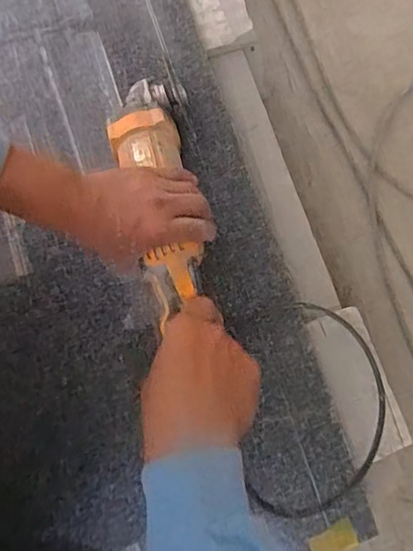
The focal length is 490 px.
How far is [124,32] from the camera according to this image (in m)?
0.629

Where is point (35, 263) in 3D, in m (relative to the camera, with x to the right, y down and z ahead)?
(-0.198, -0.020, 0.610)

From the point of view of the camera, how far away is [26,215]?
1.363 feet

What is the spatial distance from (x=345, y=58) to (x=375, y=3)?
13.8 centimetres

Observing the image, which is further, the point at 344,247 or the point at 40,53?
the point at 344,247

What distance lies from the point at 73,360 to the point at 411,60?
721 mm

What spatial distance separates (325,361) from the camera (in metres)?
0.590

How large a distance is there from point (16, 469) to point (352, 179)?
0.592 m

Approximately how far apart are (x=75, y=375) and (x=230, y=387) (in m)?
0.274

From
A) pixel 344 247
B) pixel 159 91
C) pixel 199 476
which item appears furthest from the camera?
pixel 344 247

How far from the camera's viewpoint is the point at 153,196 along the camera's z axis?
1.433ft

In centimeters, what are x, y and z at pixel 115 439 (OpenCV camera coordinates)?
(-9.4, 17.0, 58.5)

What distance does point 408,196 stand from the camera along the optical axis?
77.6 centimetres

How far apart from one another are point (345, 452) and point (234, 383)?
25.6 cm

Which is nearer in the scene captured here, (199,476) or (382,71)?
(199,476)

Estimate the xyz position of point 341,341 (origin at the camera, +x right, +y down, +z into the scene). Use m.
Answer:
(0.165, 0.076, 0.606)

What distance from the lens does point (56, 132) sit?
24.77 inches

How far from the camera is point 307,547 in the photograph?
1.845ft

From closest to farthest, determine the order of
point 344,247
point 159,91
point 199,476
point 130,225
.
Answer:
point 199,476, point 130,225, point 159,91, point 344,247

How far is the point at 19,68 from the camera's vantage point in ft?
2.092

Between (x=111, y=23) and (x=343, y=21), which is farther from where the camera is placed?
(x=343, y=21)

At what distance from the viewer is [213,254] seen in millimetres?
595

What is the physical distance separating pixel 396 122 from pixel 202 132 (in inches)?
15.02
